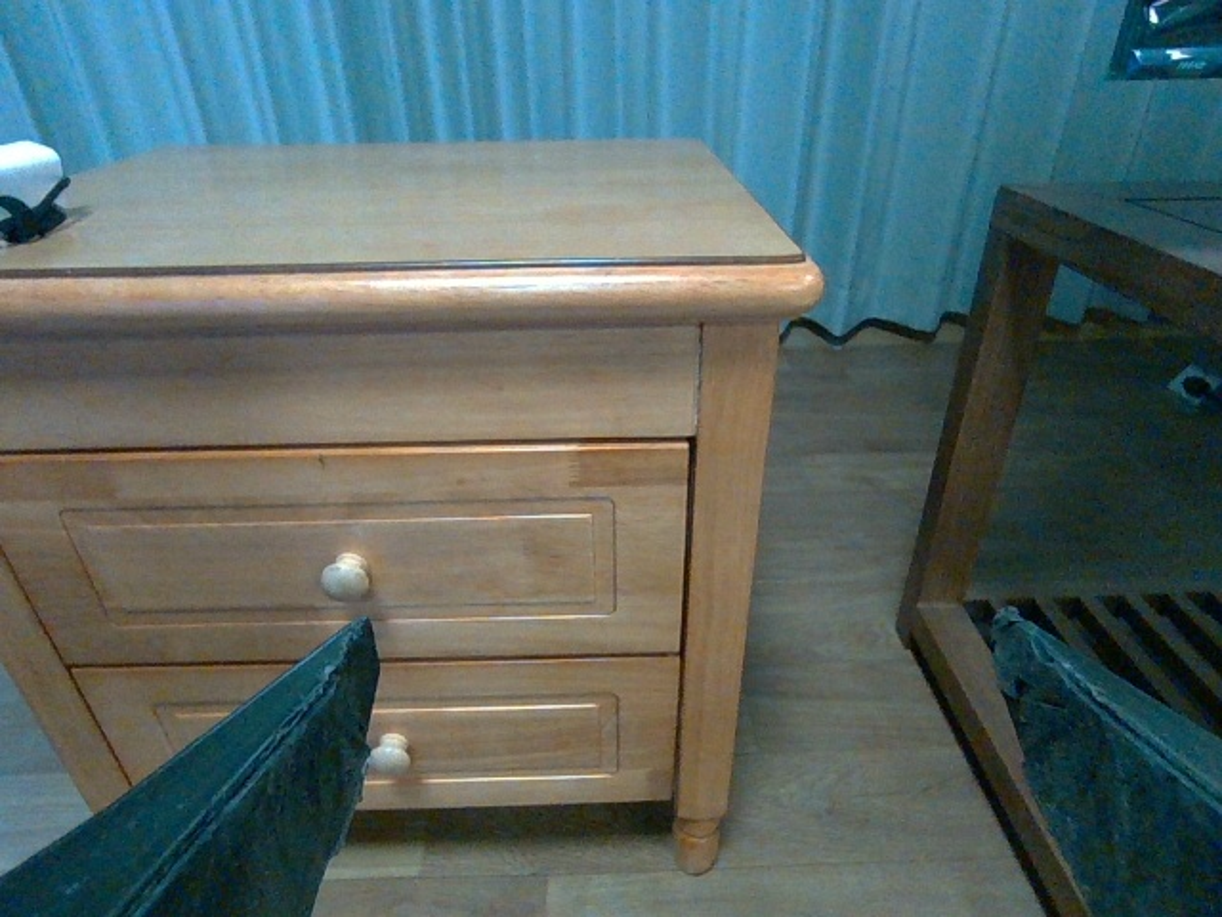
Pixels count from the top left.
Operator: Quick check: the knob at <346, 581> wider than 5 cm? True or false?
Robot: false
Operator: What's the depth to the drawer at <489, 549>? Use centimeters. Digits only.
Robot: 41.1
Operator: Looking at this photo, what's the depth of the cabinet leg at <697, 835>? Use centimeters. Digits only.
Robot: 56.8
